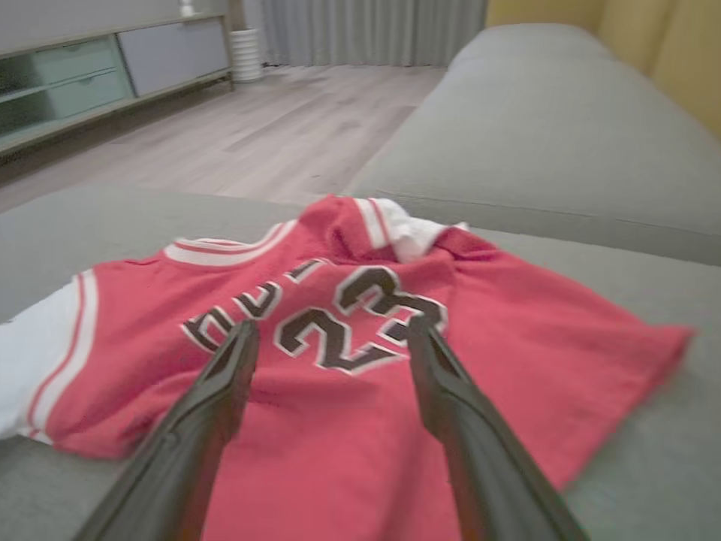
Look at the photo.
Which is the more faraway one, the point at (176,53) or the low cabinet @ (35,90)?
The point at (176,53).
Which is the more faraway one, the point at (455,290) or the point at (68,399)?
The point at (455,290).
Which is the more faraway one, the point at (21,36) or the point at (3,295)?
The point at (21,36).
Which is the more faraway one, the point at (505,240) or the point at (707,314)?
The point at (505,240).
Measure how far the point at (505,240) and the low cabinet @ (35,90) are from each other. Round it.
Roughly 219 centimeters.
